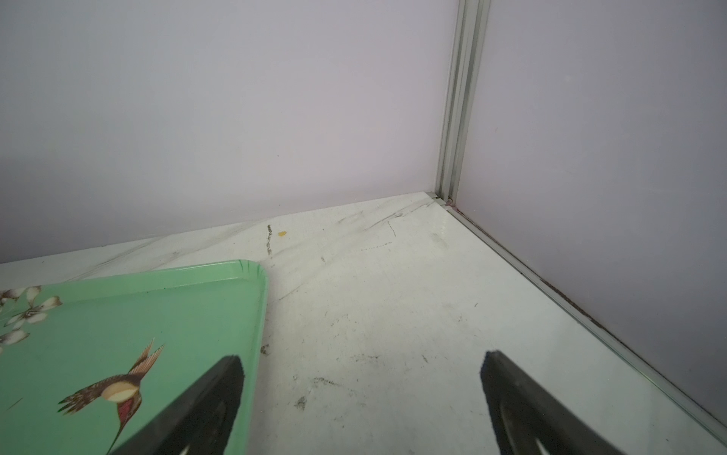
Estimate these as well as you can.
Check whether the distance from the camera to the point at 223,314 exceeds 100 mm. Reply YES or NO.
YES.

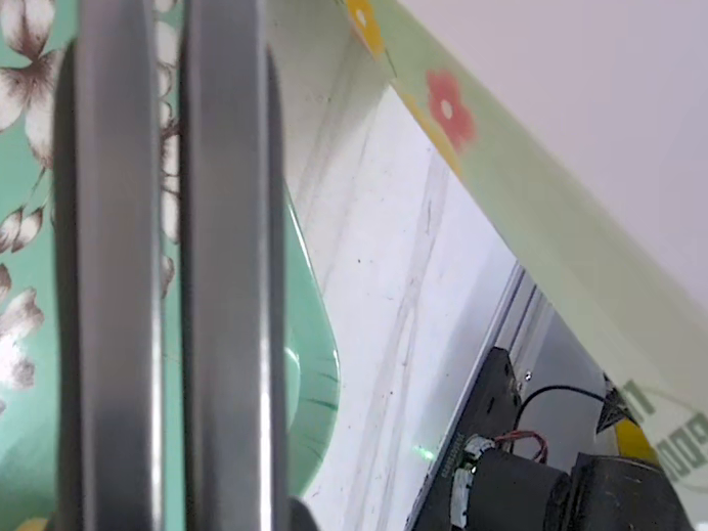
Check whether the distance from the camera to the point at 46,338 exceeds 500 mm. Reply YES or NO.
NO.

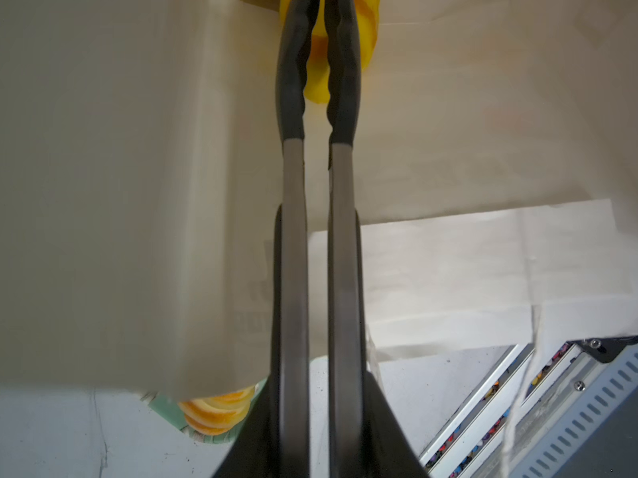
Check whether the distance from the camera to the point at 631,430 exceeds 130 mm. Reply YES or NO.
YES.

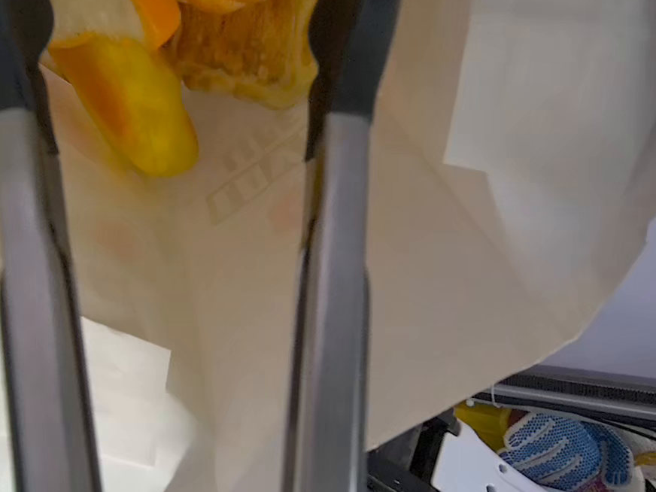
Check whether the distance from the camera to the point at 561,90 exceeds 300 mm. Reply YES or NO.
NO.

